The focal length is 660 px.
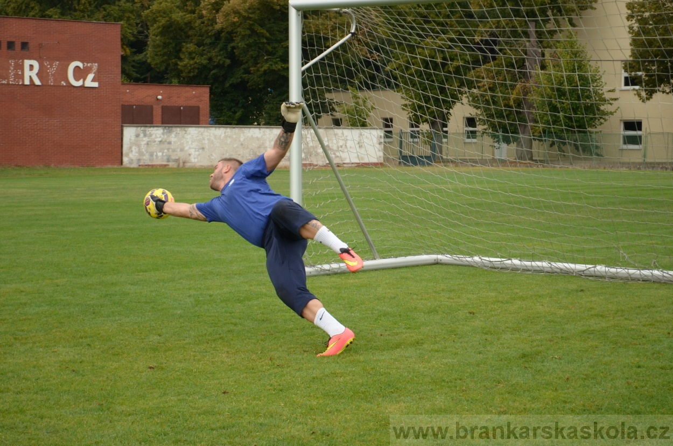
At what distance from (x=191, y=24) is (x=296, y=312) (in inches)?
1663

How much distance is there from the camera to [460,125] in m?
18.3

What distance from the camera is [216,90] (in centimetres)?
4506

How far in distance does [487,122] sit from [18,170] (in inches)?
920

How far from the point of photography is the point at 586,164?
14250 mm

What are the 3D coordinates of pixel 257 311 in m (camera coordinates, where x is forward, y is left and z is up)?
(6.50, 0.78, -0.87)

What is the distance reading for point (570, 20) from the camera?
12.4 m

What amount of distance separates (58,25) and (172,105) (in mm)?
9361

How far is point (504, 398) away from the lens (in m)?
4.04

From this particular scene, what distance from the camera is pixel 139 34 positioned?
52812 millimetres

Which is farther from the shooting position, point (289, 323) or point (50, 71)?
point (50, 71)

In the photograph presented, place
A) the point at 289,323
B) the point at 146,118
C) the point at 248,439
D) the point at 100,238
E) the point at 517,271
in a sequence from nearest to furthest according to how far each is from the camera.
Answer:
the point at 248,439 → the point at 289,323 → the point at 517,271 → the point at 100,238 → the point at 146,118

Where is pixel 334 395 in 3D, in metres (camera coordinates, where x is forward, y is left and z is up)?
(4.16, 0.02, -1.08)

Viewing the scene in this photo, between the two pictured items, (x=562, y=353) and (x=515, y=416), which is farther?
(x=562, y=353)

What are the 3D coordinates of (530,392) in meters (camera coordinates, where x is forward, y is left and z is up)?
(4.14, -1.21, -1.07)

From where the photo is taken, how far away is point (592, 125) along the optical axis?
50.0 ft

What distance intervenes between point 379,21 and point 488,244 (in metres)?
3.81

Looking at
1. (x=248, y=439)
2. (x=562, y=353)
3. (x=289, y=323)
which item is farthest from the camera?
(x=289, y=323)

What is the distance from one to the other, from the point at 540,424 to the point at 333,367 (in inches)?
61.9

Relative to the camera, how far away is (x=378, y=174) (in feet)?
60.9

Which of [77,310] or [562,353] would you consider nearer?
[562,353]

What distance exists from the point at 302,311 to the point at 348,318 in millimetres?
1032

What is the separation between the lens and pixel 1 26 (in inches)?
1196
